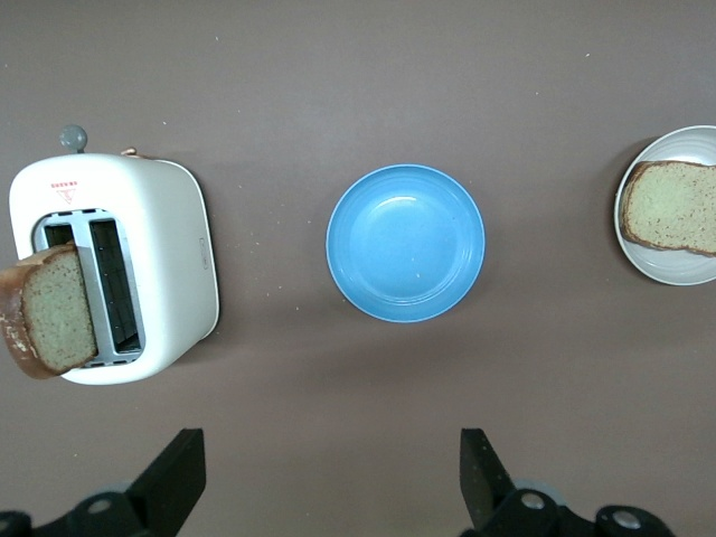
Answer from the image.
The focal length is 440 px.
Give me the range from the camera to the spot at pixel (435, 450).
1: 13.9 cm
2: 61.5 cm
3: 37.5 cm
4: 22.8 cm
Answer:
2
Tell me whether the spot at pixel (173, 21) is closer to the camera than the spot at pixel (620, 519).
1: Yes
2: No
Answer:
2
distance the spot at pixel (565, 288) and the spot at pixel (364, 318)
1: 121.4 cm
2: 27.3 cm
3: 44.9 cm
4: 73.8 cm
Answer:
2
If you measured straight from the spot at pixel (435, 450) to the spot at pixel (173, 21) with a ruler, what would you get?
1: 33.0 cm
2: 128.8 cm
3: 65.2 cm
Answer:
3
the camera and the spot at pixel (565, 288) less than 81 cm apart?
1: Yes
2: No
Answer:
1
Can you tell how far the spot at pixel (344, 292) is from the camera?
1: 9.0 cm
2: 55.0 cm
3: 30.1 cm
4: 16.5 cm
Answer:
2
